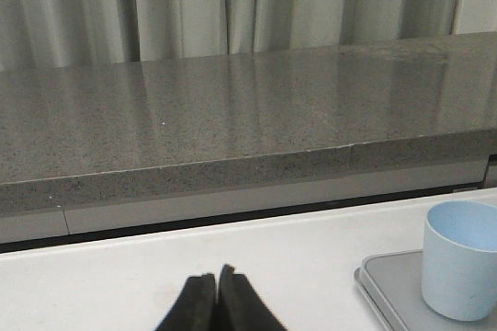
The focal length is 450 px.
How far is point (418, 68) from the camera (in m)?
0.907
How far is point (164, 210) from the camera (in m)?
0.590
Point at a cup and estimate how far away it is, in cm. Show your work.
Location: (465, 276)
Opposite edges: (465, 200), (465, 320)
Apparent size = 320 - 200 = 120 px
Real size ≈ 10.2 cm
Depth = focal length × real size / apparent size = 450 × 10.2 / 120 = 38.2 cm
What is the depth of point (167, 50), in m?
1.126
